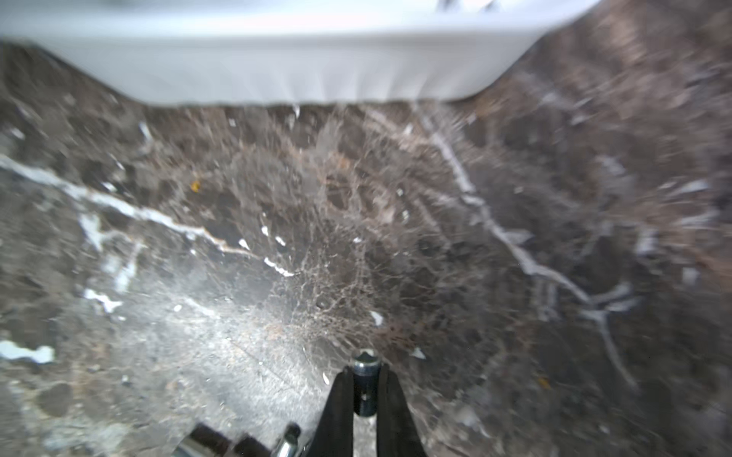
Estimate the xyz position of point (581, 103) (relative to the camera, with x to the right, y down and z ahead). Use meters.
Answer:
(0.127, -0.071, 0.149)

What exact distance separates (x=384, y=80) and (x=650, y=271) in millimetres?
178

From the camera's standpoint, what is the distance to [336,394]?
0.257ft

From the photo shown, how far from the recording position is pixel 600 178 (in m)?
0.15

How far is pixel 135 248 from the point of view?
0.14 meters

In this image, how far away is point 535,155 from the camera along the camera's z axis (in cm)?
14.6

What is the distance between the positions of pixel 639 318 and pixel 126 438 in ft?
0.93

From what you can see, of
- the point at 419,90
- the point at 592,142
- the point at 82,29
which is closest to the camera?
the point at 82,29

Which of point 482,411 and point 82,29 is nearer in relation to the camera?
point 82,29

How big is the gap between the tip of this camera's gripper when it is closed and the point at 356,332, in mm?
43

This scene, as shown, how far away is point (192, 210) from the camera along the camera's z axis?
0.14 metres

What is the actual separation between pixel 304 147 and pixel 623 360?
0.21 metres

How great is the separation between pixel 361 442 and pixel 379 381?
2.98 inches

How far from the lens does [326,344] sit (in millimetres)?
137

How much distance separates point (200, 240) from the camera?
13.6 centimetres

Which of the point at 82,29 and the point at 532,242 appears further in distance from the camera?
the point at 532,242

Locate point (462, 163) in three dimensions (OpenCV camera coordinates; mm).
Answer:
(56, -37, 144)

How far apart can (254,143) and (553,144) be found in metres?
0.17

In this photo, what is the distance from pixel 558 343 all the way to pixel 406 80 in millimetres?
152

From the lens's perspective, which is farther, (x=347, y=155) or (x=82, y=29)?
(x=347, y=155)

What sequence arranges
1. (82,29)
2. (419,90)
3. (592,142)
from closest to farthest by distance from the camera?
(82,29)
(419,90)
(592,142)

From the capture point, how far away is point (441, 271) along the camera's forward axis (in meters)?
0.14

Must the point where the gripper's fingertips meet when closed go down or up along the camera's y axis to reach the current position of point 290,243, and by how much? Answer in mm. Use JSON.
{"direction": "up", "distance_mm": 46}

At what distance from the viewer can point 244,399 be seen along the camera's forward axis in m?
0.13

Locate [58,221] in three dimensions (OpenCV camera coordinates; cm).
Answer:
(-15.8, -0.6, 13.4)

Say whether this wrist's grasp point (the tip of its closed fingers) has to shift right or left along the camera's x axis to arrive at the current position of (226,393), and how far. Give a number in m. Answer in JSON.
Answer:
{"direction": "left", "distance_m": 0.071}

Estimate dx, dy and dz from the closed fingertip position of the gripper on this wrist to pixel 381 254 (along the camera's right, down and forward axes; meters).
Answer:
(0.010, -0.040, 0.045)
